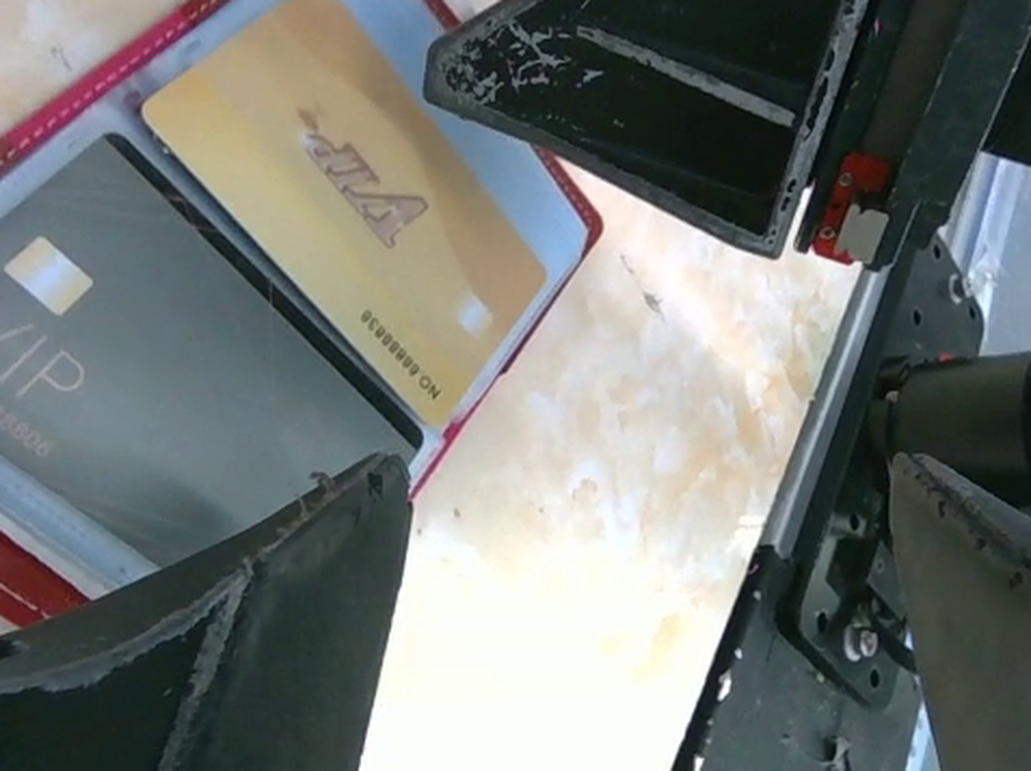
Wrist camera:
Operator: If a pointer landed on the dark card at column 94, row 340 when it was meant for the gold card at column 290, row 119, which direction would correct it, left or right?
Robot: right
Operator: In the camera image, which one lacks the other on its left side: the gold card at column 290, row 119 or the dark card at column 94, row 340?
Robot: the dark card
